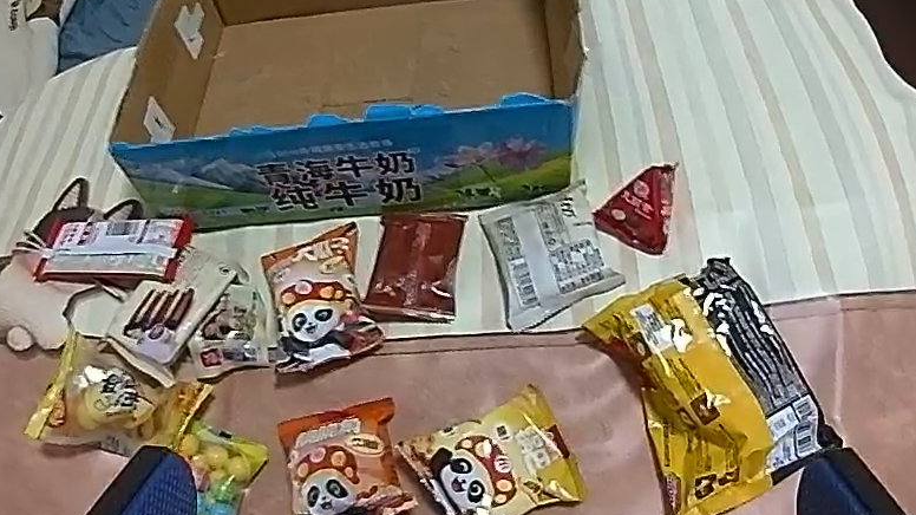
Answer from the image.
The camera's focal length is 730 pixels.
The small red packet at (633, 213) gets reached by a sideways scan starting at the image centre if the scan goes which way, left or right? right
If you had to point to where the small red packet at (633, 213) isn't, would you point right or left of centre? left
